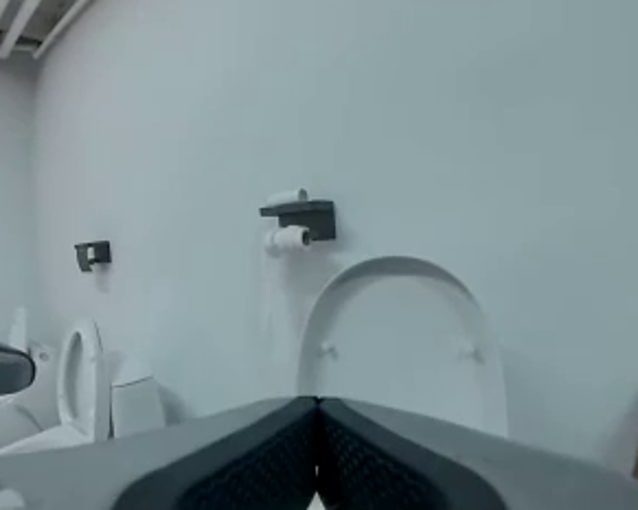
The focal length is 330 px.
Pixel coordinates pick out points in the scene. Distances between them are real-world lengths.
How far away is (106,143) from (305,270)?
1157mm

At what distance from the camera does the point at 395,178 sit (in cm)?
74.6

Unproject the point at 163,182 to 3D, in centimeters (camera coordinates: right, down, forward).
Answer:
(-56.6, -25.9, 112.9)

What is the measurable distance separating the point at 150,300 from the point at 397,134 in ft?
3.577

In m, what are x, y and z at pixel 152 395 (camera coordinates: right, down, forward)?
(-0.572, 0.486, 1.038)

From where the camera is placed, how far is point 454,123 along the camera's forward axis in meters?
0.668

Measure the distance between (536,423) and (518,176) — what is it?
1.850 ft

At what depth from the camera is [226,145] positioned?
97.0cm

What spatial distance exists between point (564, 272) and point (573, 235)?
0.079 meters

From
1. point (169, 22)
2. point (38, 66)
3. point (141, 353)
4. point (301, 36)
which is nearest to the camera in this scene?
point (301, 36)

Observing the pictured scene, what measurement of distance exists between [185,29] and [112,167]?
0.662 metres

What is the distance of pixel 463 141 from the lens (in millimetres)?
665

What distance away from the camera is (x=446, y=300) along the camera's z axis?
540mm

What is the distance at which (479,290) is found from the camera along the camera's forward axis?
68.3 cm

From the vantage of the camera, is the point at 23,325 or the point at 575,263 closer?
the point at 575,263

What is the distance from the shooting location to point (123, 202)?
1.266 meters

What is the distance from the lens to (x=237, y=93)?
93.3cm

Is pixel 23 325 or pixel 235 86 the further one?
pixel 23 325

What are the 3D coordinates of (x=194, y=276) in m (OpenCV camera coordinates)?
(-0.423, 0.076, 1.091)

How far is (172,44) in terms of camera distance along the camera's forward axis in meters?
1.062

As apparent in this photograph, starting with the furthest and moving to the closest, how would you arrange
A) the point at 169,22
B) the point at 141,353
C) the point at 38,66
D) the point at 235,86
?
the point at 38,66 > the point at 141,353 > the point at 169,22 > the point at 235,86

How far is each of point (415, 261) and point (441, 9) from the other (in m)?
0.609

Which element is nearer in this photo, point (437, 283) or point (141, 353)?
point (437, 283)
